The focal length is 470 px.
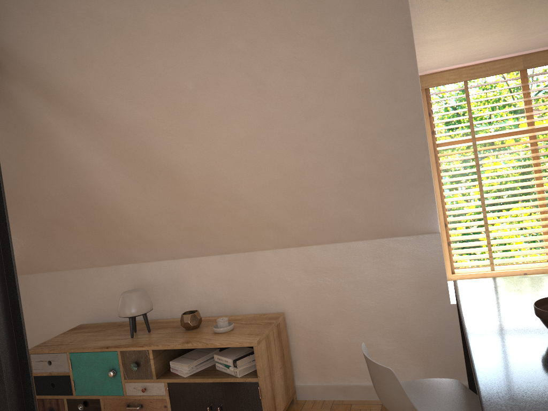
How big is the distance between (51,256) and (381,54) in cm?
305

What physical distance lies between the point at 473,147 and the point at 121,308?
2.74 m

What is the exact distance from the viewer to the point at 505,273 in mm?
3476

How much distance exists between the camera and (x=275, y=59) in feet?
6.71

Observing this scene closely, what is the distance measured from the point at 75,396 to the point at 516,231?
3.30m

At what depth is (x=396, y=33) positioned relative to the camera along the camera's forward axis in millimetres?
1896

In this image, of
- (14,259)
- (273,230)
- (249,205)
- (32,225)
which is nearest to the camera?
(14,259)

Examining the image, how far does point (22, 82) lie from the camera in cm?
228

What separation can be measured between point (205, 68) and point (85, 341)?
2289 millimetres

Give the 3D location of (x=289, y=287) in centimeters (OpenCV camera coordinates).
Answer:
(11, 72, 335)

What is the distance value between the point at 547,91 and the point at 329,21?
2305mm

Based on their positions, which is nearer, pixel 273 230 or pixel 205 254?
pixel 273 230

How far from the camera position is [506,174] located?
350 cm

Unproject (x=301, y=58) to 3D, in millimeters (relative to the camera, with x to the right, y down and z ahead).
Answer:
(118, -543, 2032)

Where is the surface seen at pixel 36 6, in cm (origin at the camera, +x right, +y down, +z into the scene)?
(-97, -73, 193)

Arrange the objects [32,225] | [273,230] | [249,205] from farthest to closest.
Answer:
[32,225]
[273,230]
[249,205]

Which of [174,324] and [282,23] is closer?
[282,23]

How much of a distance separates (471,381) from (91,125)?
2.38m

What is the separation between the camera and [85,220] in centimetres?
327

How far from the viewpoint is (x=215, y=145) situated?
2529 mm

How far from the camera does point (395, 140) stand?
2.39 m

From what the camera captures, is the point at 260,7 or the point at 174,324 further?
the point at 174,324

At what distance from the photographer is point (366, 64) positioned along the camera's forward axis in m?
2.03
